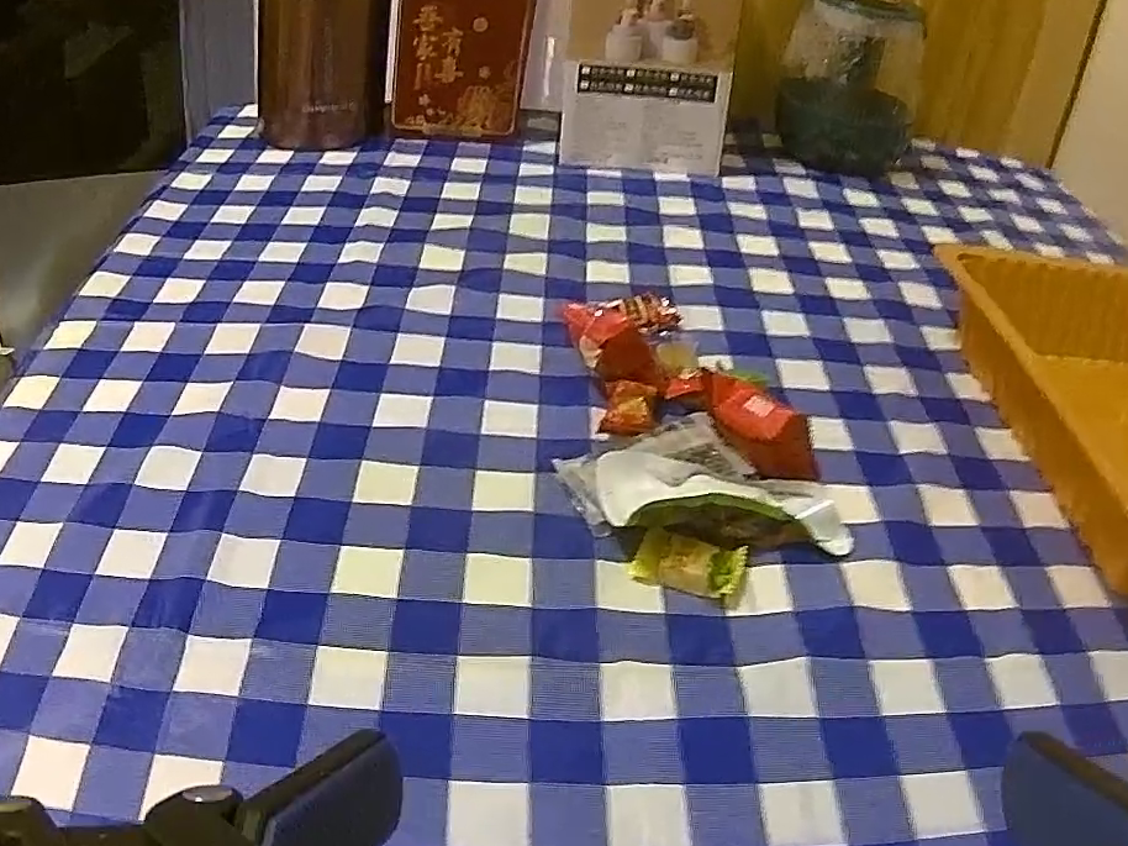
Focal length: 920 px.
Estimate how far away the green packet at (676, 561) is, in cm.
39.4
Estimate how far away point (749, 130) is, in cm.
82.8
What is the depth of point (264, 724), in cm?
30.3
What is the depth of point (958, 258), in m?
0.545
